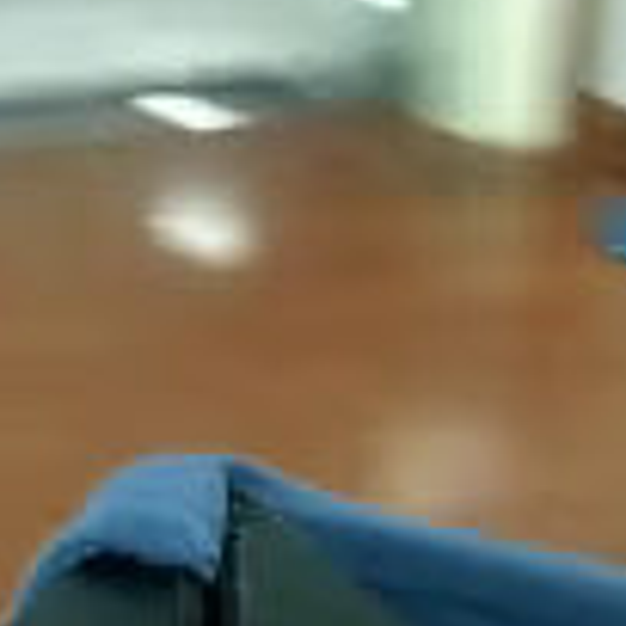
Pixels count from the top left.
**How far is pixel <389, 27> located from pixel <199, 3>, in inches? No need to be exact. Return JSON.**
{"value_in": 10}

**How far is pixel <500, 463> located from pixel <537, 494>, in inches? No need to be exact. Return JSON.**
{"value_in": 2}

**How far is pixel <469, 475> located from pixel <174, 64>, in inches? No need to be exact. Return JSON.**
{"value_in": 34}

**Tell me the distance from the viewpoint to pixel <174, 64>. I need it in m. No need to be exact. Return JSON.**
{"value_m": 1.83}

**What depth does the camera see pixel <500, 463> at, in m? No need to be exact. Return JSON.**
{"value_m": 1.17}

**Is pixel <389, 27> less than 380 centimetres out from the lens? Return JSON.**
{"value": true}

